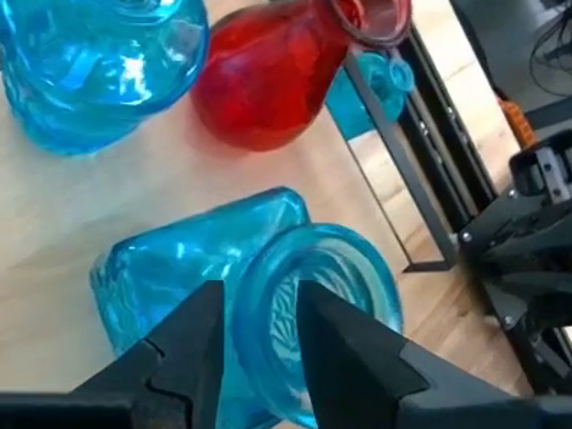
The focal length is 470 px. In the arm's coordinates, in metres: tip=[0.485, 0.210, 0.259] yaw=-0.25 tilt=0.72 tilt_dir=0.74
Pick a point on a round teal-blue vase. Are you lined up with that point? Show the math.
Round teal-blue vase: pixel (97, 16)
Where the gripper would land, going straight down: (134, 317)
Offset right in the image ≈ -0.040 m
Offset up in the image ≈ 0.080 m
Image right, in the arm's axes = (cos(yaw), sin(yaw)) = (cos(-0.25), sin(-0.25)) = (0.969, -0.247)
Image up, in the arm's axes = (-sin(yaw), cos(yaw)) = (0.247, 0.969)
Move = offset right × image right + offset up × image up = -0.040 × (0.969, -0.247) + 0.080 × (0.247, 0.969) = (-0.019, 0.087) m
New position = tip + move = (0.485, 0.210) + (-0.019, 0.087) = (0.466, 0.297) m
Distance to move = √((-0.019)² + 0.087²) = 0.089 m
Lined up (within 0.02 m)? 0.089 ≥ 0.02, so no
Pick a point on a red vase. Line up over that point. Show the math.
Red vase: pixel (280, 44)
Where the gripper would land, going straight down: (134, 317)
Offset right in the image ≈ 0.037 m
Offset up in the image ≈ 0.109 m
Image right, in the arm's axes = (cos(yaw), sin(yaw)) = (cos(-0.25), sin(-0.25)) = (0.969, -0.247)
Image up, in the arm's axes = (-sin(yaw), cos(yaw)) = (0.247, 0.969)
Move = offset right × image right + offset up × image up = 0.037 × (0.969, -0.247) + 0.109 × (0.247, 0.969) = (0.063, 0.096) m
New position = tip + move = (0.485, 0.210) + (0.063, 0.096) = (0.548, 0.306) m
Distance to move = √(0.063² + 0.096²) = 0.115 m
Already lined up (within 0.02 m)? 0.115 ≥ 0.02, so no
